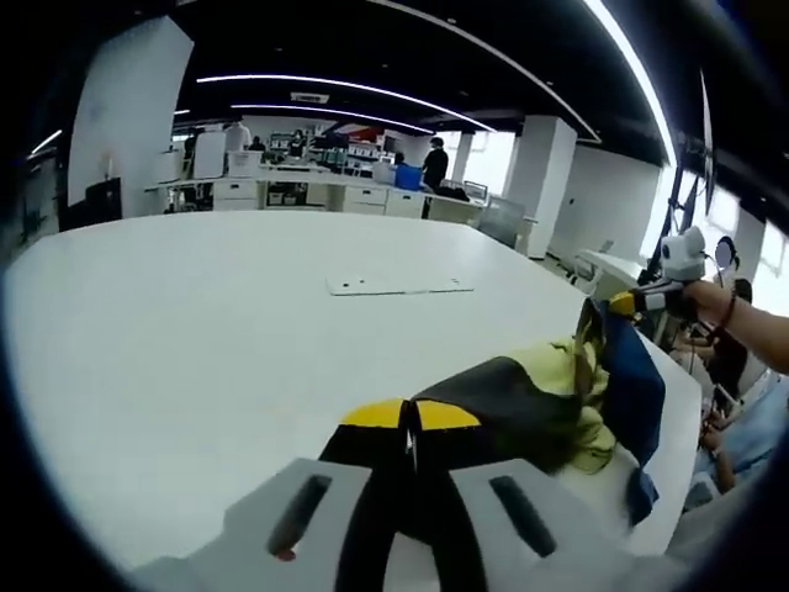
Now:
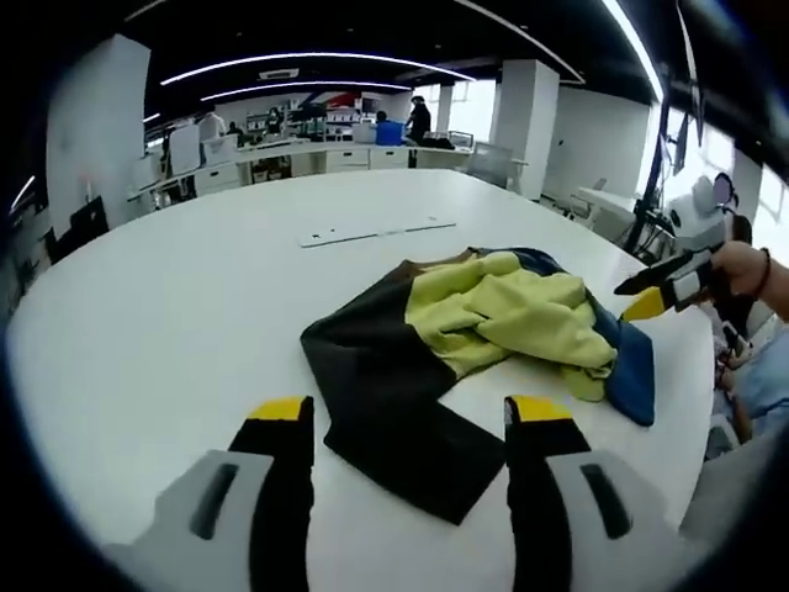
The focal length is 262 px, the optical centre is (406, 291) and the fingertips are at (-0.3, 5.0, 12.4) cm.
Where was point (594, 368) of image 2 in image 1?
[599, 447]
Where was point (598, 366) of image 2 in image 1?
[599, 444]
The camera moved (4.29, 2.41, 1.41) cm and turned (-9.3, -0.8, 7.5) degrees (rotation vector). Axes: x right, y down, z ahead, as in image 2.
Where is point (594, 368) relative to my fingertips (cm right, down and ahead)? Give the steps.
In image 1: (599, 447)
Lens distortion: too large to triangulate
Estimated depth: about 17.2 cm
Right of the camera: about 15.9 cm
Down from the camera: about 6.5 cm
Offset = (right, down, depth) - fingertips = (15.9, 6.5, 17.2) - (-0.3, 5.0, 12.4) = (16.2, 1.5, 4.8) cm
Between the fingers? no
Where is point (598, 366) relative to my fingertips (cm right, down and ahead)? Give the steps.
In image 1: (599, 444)
Lens distortion: too large to triangulate
Estimated depth: about 17.0 cm
Right of the camera: about 16.2 cm
Down from the camera: about 6.3 cm
Offset = (right, down, depth) - fingertips = (16.2, 6.3, 17.0) - (-0.3, 5.0, 12.4) = (16.5, 1.3, 4.6) cm
Between the fingers? no
